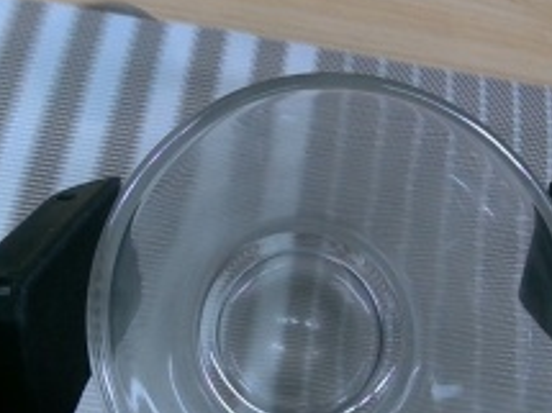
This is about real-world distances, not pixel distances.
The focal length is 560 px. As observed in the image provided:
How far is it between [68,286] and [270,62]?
0.145m

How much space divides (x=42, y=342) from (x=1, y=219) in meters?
0.126

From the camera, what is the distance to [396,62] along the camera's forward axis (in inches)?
8.16

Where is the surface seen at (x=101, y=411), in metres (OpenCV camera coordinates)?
(-0.052, 0.061, 0.167)

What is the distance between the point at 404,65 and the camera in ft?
0.680

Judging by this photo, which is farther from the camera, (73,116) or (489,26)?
(489,26)

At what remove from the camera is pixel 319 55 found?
8.11 inches

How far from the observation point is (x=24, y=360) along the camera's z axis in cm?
6.7

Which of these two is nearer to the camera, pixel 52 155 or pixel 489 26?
pixel 52 155

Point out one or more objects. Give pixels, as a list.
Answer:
- clear drinking glass (335, 303)

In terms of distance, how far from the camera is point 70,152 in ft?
0.620

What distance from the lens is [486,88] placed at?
0.679 feet

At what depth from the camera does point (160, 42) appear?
203mm

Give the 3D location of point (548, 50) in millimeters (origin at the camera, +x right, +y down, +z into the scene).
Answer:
(105, -61, 214)

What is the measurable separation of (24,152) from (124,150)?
0.110 feet

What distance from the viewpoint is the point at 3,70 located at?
196 mm

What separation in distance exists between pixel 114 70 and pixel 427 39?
118 millimetres
